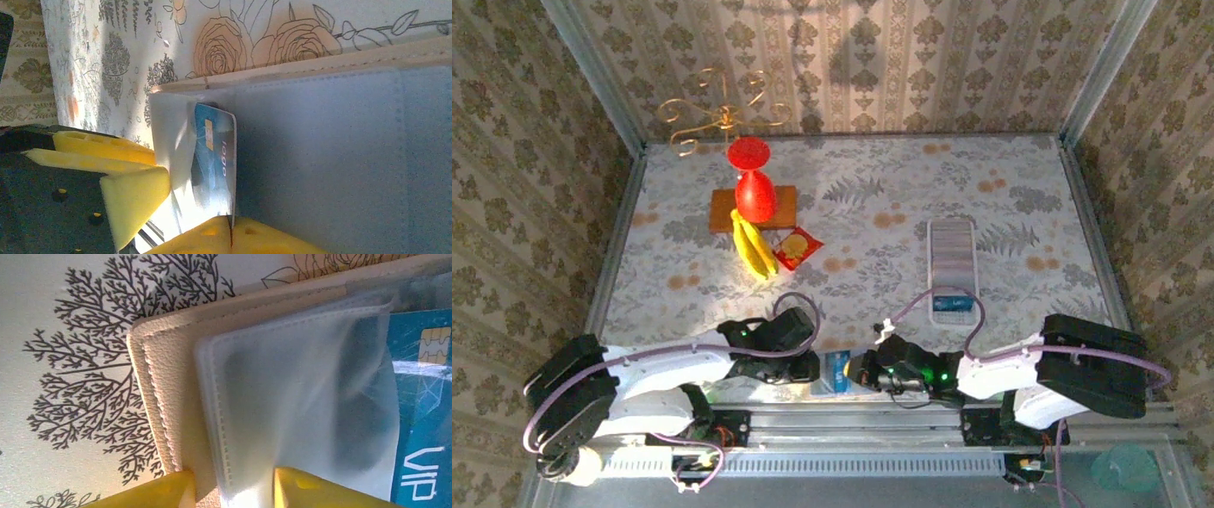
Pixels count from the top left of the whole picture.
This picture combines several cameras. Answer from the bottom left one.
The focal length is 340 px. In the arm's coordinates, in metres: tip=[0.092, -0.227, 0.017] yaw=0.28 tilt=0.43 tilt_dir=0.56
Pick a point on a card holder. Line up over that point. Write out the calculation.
Card holder: pixel (168, 370)
Going straight down, the gripper lands at: (233, 485)
Gap right in the image ≈ -0.015 m
Gap up in the image ≈ 0.035 m
Image right, in the arm's axes = (cos(yaw), sin(yaw)) = (cos(0.28), sin(0.28)) = (0.961, 0.276)
Image up, in the arm's axes = (-sin(yaw), cos(yaw)) = (-0.276, 0.961)
Move = gap right × image right + gap up × image up = -0.015 × (0.961, 0.276) + 0.035 × (-0.276, 0.961) = (-0.024, 0.029) m
Goal = tip + move = (0.092, -0.227) + (-0.024, 0.029) = (0.068, -0.198) m
Length of the move = √((-0.024)² + 0.029²) = 0.038 m
Lined up already (within 0.02 m)? 0.038 ≥ 0.02, so no
